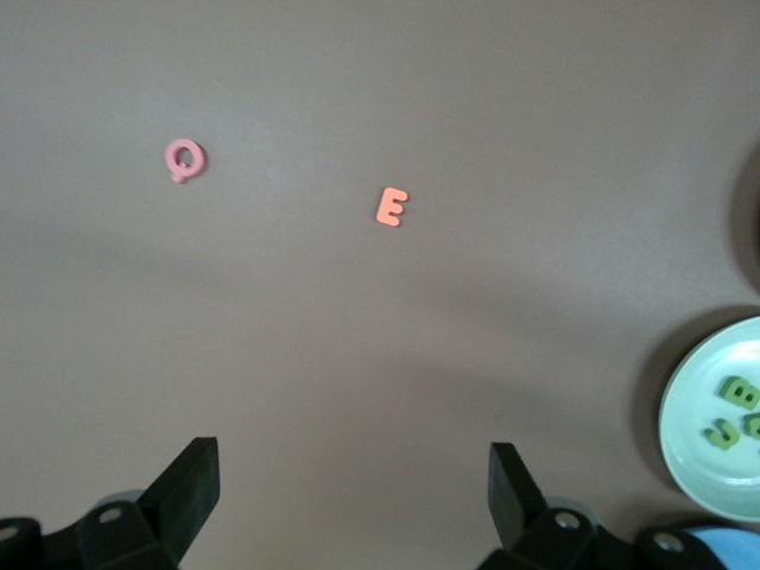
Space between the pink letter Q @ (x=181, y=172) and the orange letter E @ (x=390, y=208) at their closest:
158 mm
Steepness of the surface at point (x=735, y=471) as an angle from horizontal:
3 deg
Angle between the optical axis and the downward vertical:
8 deg
